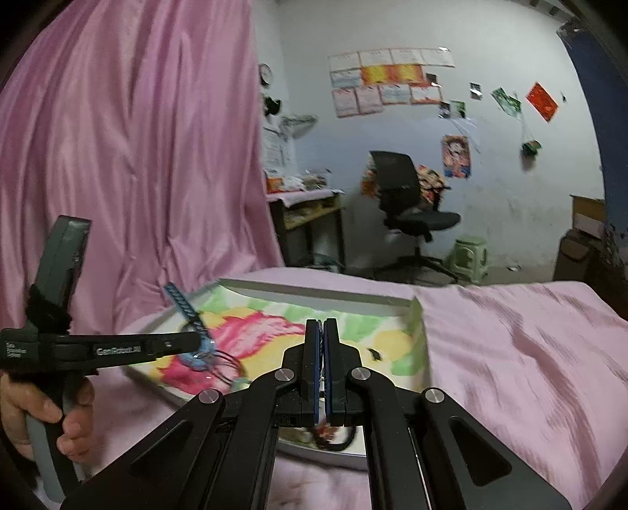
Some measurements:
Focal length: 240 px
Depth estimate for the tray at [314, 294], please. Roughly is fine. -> ~379 mm
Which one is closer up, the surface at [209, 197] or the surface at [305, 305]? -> the surface at [305, 305]
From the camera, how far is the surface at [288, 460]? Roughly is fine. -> ~143 mm
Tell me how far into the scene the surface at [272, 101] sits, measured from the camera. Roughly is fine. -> ~1413 mm
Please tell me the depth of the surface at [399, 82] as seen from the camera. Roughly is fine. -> ~1505 mm
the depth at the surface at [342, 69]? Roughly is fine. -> ~1606 mm
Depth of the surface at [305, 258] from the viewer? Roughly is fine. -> ~2132 mm
